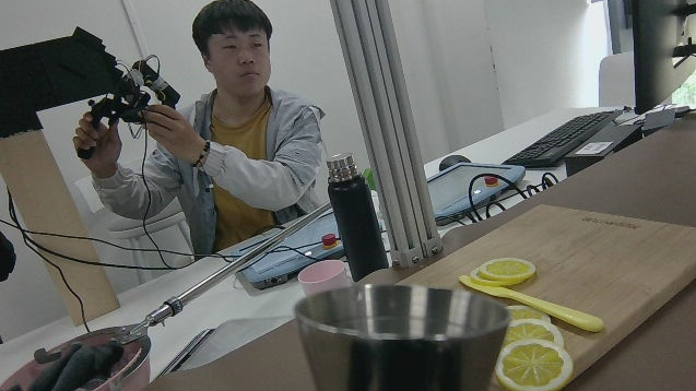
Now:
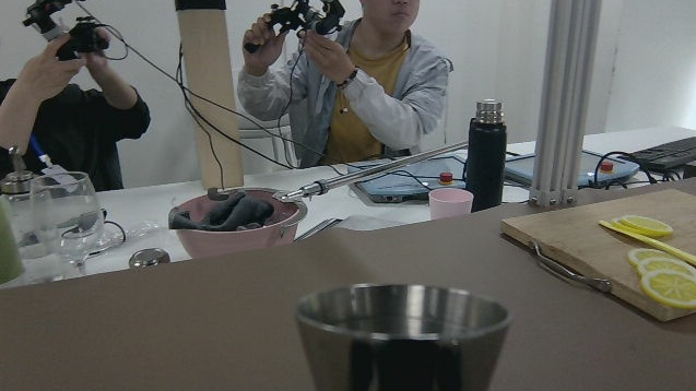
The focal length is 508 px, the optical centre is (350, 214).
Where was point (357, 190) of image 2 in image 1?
[242, 279]
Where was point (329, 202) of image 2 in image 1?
[210, 304]
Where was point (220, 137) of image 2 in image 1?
[75, 265]
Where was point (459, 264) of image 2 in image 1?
[304, 388]
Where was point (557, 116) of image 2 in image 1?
[389, 170]
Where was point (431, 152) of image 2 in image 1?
[304, 219]
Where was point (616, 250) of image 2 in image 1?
hidden
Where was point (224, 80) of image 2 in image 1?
[62, 203]
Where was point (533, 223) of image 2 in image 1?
hidden
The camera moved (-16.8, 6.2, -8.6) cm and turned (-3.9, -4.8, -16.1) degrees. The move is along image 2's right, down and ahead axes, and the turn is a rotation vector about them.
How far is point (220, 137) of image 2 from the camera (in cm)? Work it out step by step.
Same point in image 1: (75, 265)
Lens distortion: small
With the camera's turn undone = (75, 265) rotated by (3.9, 4.8, 16.1) degrees = (129, 160)
Shift in x = 129 - 220 = -91 px
Pixels from centre = 129 - 350 = -221 px
Depth = (focal length * move right - pixels from centre * move ahead) / shift = (508 * (-16.8) - (-221) * (-8.6)) / (-91) = (-8534.4 - 1900.6) / (-91) = -10435 / (-91) = 114.7 cm
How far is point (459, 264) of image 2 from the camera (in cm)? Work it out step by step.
Same point in image 1: (304, 388)
Lens distortion: small
With the camera's turn undone = (304, 388) rotated by (3.9, 4.8, 16.1) degrees = (306, 336)
Shift in x = 306 - 459 = -153 px
Pixels from centre = 306 - 350 = -44 px
Depth = (focal length * move right - pixels from centre * move ahead) / shift = (508 * (-16.8) - (-44) * (-8.6)) / (-153) = (-8534.4 - 378.4) / (-153) = -8912.8 / (-153) = 58.3 cm
